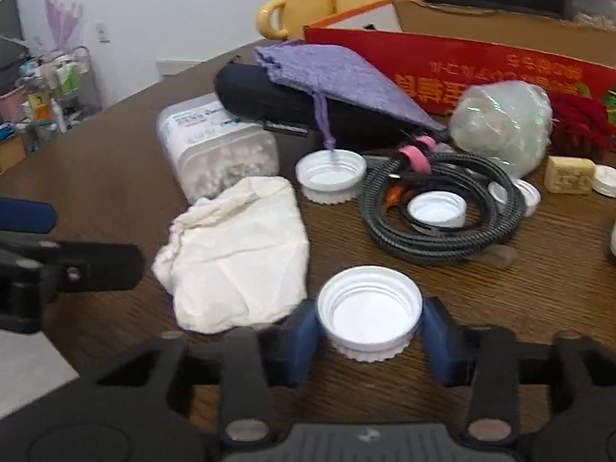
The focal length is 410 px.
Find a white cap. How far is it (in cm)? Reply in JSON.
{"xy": [368, 308], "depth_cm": 14.7}
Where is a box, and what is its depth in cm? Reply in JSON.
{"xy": [432, 50], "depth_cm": 30.8}
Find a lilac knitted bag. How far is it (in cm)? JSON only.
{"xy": [288, 65], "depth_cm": 23.2}
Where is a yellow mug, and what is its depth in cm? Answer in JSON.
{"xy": [300, 8], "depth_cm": 57.7}
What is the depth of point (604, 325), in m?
0.162
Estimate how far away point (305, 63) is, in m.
0.264
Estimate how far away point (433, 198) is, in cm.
22.5
